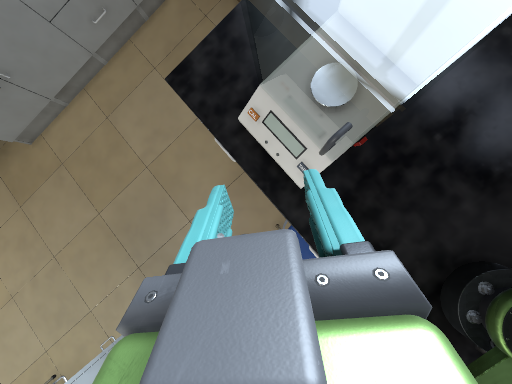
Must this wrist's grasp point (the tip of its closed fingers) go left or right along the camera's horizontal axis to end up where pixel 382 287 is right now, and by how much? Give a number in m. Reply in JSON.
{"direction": "right", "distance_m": 0.029}

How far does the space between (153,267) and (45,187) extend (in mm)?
1125

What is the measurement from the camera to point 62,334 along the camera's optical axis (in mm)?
1522

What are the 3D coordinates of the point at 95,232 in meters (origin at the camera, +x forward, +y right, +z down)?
(1.501, -1.227, 0.310)

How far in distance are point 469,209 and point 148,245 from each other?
1.643m

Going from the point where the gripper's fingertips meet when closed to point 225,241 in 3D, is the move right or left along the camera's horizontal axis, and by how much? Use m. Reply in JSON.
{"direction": "left", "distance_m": 0.017}

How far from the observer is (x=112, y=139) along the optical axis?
59.02 inches

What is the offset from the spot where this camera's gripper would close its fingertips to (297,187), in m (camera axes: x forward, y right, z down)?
(0.325, 0.094, -0.011)

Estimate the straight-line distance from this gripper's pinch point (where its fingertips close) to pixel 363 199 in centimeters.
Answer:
38.9

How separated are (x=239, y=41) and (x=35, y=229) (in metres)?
2.154

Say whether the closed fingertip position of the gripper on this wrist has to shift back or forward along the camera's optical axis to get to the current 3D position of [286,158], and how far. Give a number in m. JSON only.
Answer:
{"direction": "forward", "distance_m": 0.290}

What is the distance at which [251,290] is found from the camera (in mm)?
42

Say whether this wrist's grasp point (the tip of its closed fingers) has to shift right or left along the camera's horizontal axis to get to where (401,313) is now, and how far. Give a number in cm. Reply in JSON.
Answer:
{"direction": "right", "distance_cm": 3.1}

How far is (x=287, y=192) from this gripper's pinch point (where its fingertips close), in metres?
0.336

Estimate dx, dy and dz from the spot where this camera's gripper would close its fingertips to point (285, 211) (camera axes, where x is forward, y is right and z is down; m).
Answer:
(0.328, 0.065, 0.048)

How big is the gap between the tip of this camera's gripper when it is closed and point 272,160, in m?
0.347

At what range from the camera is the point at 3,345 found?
160.1 centimetres

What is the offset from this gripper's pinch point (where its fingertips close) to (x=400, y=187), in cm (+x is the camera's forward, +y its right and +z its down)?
(29.1, 32.3, -1.1)

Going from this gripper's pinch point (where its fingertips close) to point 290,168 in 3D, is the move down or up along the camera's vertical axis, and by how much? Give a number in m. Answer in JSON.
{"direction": "up", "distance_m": 0.054}

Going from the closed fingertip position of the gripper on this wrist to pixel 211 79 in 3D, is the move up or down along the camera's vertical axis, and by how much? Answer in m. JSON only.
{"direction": "up", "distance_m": 0.300}
